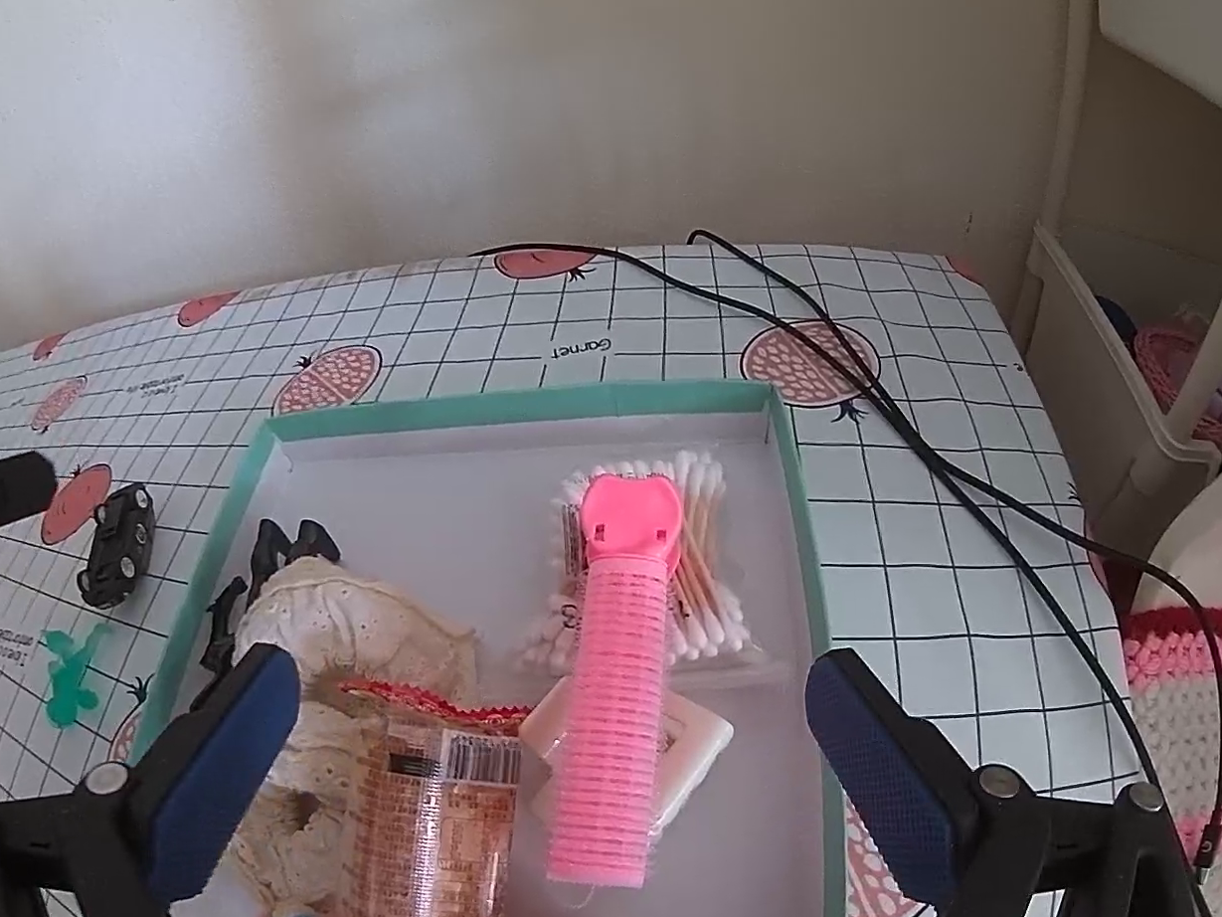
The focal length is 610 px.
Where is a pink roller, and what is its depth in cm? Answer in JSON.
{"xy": [632, 520], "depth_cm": 15.8}
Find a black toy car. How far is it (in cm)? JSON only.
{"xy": [124, 524], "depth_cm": 25.3}
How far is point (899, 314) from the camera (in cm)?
27.6
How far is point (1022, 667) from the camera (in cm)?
15.4
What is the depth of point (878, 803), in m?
0.071
